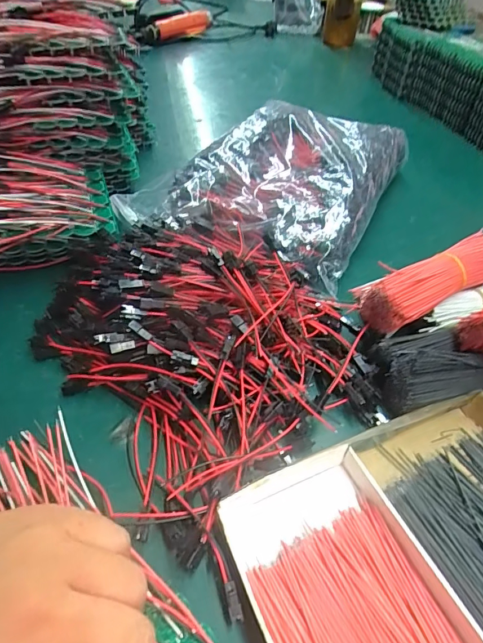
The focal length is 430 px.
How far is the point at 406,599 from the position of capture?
0.229 meters

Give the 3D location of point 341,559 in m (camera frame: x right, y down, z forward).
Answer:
(0.054, 0.129, 0.239)

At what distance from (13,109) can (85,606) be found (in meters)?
0.425

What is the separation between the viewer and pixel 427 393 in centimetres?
29.8

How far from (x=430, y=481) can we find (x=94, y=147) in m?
0.429

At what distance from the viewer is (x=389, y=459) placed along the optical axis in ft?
0.933

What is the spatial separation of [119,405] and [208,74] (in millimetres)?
764

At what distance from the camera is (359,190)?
1.463 feet

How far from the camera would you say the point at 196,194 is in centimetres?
45.1

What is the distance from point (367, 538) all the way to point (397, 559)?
0.018 metres

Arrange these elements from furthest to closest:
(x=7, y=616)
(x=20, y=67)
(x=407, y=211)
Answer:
(x=407, y=211) → (x=20, y=67) → (x=7, y=616)

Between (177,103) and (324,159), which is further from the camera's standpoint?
(177,103)

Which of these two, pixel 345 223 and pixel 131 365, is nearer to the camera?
pixel 131 365

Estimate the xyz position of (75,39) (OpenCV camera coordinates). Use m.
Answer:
(-0.156, -0.265, 0.401)

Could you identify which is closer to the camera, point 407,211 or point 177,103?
point 407,211

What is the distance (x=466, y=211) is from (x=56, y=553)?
54.6 centimetres

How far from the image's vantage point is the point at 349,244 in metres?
0.412

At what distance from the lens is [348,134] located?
20.66 inches

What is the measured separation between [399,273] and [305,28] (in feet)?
3.094

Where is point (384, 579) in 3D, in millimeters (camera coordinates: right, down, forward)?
(76, 137, 235)

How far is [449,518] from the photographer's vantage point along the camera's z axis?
0.838ft

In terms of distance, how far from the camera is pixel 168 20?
99.3 cm

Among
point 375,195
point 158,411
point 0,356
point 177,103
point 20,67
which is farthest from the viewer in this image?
point 177,103
